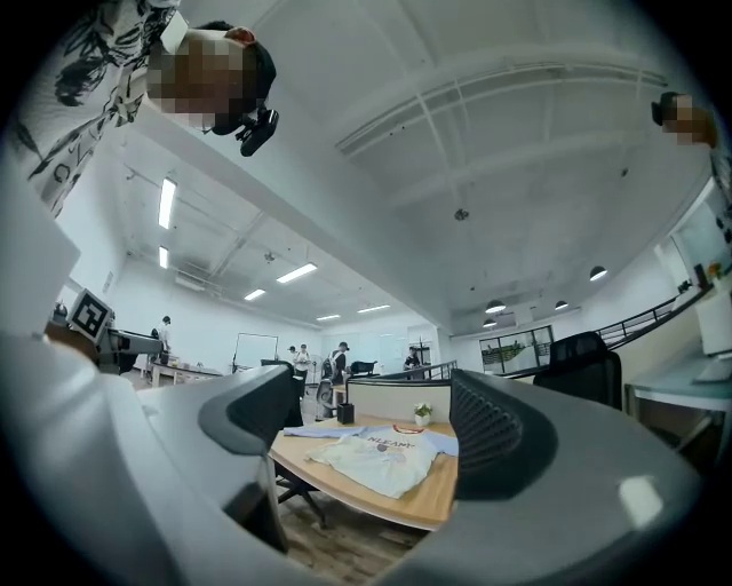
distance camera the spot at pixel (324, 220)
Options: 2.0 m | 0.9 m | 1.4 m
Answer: 1.4 m
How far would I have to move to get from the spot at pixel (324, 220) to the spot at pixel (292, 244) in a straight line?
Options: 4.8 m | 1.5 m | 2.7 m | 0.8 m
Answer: 2.7 m
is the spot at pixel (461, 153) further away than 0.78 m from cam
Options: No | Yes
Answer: Yes
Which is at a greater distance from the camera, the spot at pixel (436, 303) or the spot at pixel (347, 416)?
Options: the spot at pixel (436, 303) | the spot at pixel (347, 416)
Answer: the spot at pixel (436, 303)
